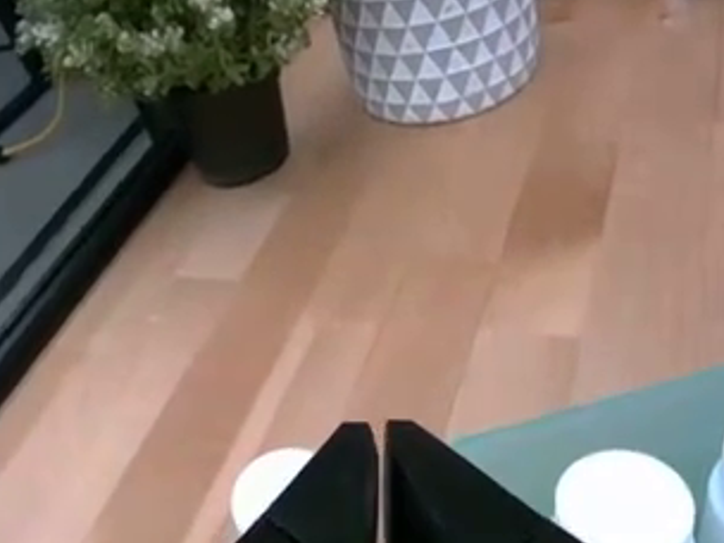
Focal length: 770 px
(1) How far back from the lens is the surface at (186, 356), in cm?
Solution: about 39.5 cm
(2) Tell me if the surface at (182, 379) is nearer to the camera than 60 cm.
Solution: yes
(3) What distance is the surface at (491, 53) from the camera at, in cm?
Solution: about 48.9 cm
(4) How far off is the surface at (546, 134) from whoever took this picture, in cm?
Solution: about 48.1 cm
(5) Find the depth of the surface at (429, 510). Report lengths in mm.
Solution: about 76 mm
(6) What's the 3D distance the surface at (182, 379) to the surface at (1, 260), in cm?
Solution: about 191.3 cm
